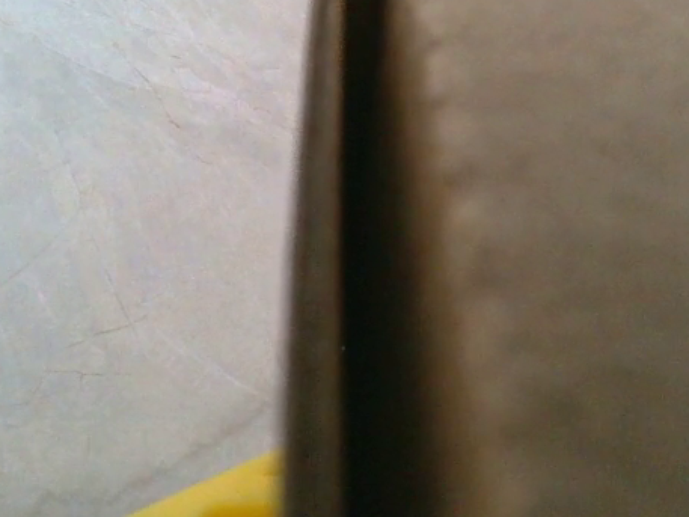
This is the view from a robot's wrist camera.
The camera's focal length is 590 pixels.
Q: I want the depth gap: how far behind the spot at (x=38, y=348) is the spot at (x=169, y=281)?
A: Close to 28mm.
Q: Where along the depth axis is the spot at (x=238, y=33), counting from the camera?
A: About 231mm from the camera.
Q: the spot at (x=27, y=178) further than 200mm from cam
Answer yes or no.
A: no
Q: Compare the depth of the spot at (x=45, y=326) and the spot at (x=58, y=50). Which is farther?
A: The spot at (x=58, y=50) lies farther out.
